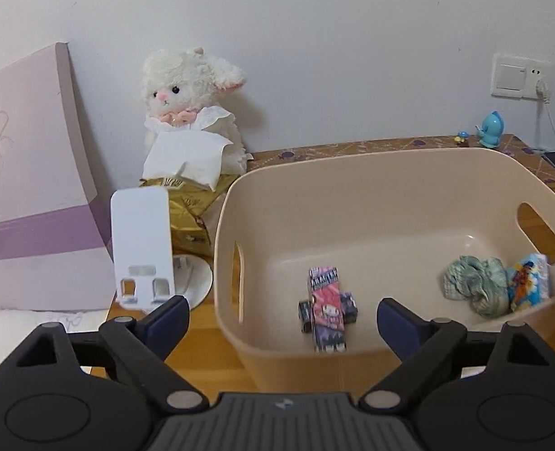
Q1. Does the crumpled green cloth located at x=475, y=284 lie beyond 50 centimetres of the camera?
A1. No

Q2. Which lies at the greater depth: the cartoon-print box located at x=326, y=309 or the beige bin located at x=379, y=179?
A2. The beige bin

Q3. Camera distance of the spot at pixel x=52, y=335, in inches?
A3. Approx. 3.2 inches

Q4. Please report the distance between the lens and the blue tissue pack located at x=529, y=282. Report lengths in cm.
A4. Approx. 23.9 centimetres

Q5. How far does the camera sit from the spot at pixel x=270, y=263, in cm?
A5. Approx. 36.8 centimetres

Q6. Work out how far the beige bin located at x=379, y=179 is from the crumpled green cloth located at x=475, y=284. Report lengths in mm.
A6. Approx. 143 millimetres

